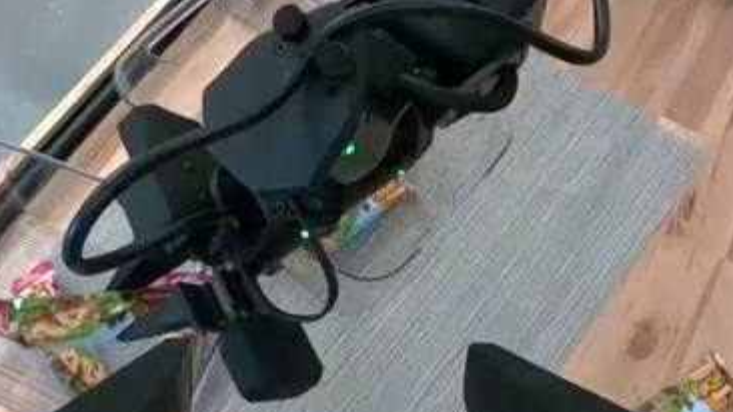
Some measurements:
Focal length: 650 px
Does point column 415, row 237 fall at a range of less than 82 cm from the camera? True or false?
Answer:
true
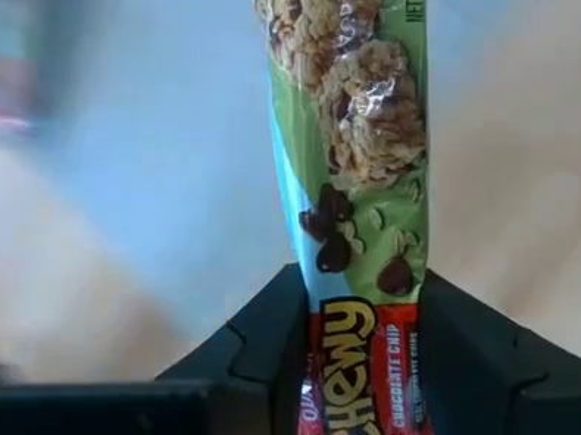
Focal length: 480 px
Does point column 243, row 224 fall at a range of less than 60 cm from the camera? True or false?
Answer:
true
